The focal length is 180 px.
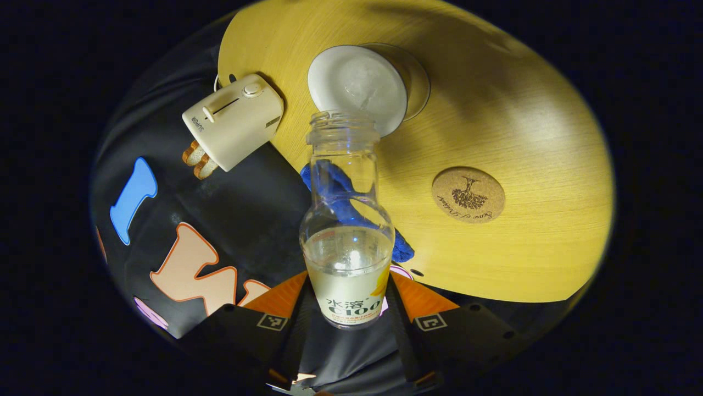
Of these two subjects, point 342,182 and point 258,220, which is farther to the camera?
point 258,220

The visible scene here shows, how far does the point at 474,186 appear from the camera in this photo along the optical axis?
0.162 m

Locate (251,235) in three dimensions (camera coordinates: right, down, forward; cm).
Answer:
(-25.6, 10.0, 38.9)

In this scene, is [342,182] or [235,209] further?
[235,209]

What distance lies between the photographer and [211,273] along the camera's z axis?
11.67 inches

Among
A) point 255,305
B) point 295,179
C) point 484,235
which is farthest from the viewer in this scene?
point 295,179

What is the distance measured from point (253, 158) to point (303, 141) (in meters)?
0.187

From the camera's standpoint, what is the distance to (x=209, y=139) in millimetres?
173

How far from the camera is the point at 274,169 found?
0.446 metres

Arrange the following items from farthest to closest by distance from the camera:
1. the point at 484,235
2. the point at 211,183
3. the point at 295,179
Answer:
the point at 295,179 > the point at 211,183 > the point at 484,235

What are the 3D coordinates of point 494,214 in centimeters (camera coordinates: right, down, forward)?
(18.0, 2.0, 16.8)

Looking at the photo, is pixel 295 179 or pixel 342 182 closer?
pixel 342 182

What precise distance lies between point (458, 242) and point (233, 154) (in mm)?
438

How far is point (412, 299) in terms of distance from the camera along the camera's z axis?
0.092 metres

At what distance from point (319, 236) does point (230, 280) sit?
42.1 centimetres

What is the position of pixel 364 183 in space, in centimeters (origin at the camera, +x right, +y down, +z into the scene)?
(0.7, -1.0, 9.4)

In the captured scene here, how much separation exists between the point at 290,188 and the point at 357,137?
0.423 m

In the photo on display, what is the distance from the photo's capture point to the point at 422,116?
5.76 inches

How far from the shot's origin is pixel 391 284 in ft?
0.381

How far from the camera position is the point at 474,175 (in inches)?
6.00

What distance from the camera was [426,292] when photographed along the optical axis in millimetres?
97

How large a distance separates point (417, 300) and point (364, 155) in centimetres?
10.5

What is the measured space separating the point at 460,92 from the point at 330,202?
144 millimetres
